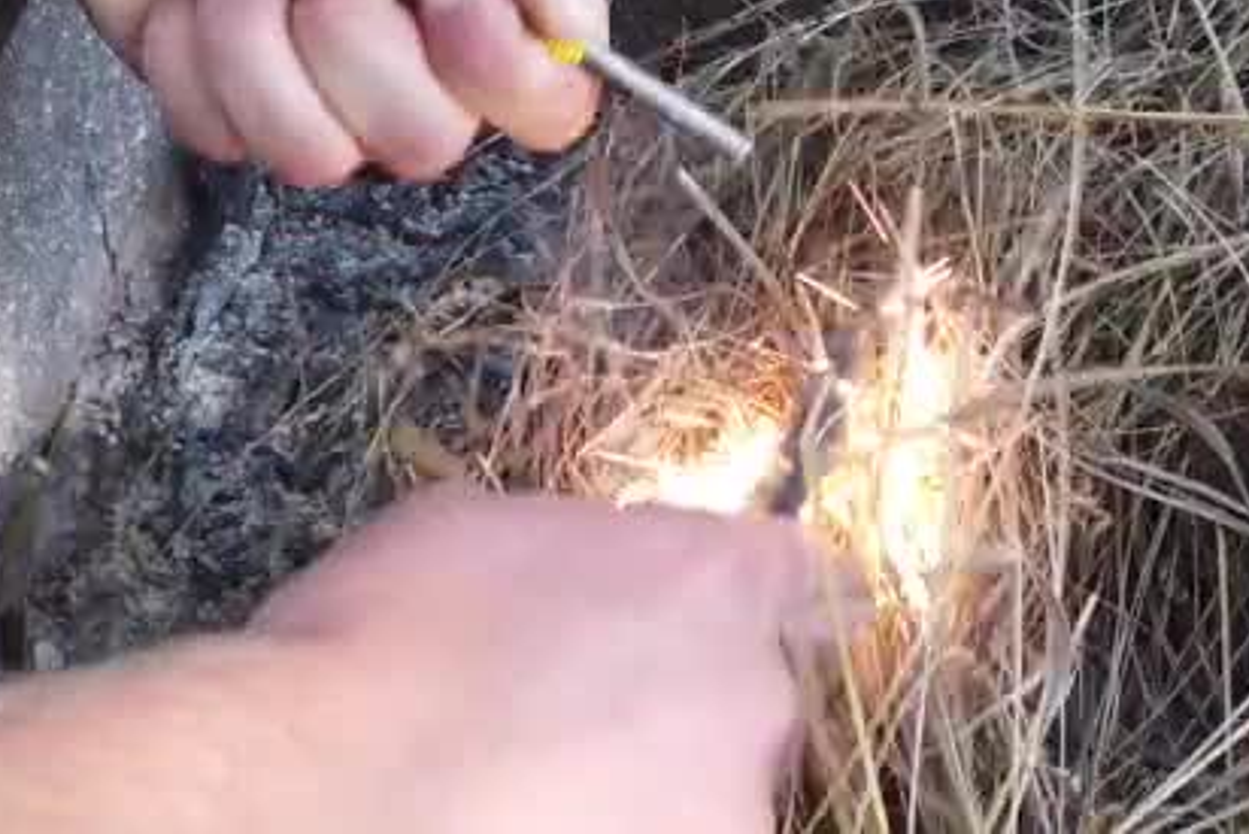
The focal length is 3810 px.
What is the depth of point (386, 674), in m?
0.634
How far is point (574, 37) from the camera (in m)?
0.690
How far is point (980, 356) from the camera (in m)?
0.809
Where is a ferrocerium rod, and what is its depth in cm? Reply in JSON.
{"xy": [656, 95], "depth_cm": 69.6}
